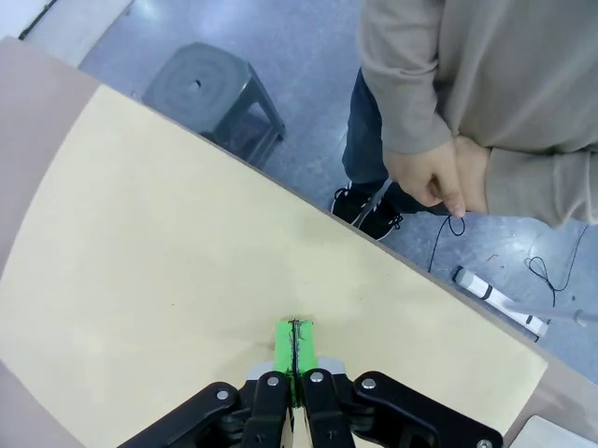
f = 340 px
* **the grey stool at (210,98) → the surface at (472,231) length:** 102.3 centimeters
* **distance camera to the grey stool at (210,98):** 81.1 centimeters
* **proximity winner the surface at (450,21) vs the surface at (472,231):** The surface at (450,21)
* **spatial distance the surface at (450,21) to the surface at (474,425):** 26.2 centimeters
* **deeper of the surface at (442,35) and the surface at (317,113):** The surface at (317,113)
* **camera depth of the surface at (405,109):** 27.0 centimeters
